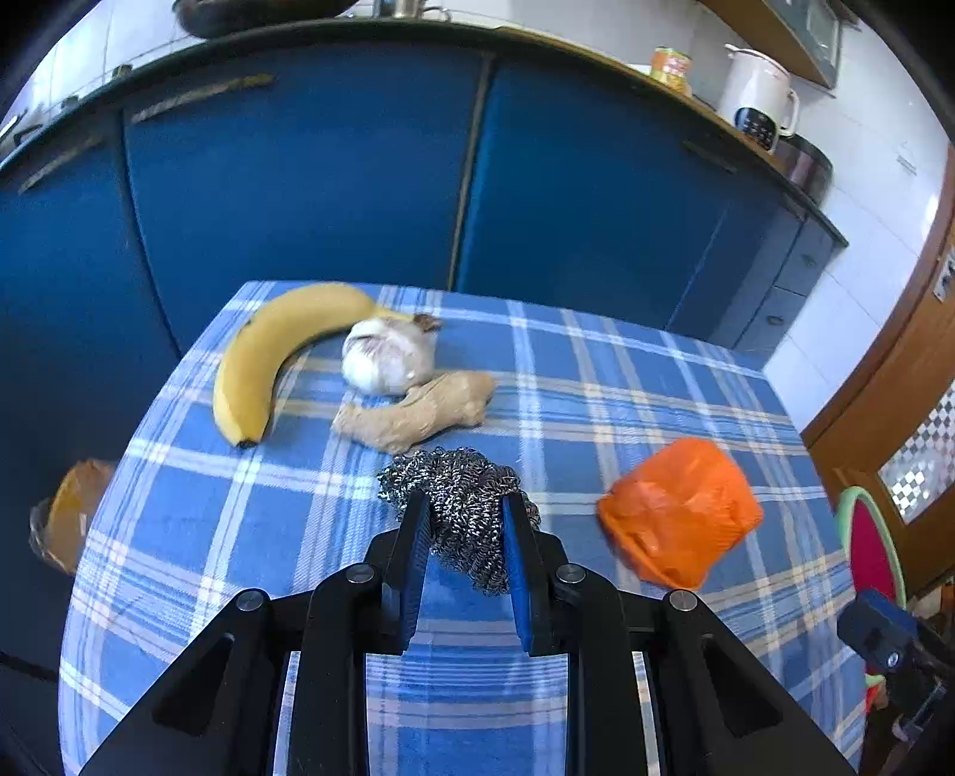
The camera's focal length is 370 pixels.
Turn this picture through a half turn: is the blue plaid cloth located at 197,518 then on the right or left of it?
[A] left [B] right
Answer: B
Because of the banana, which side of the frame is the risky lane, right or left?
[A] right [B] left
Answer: B
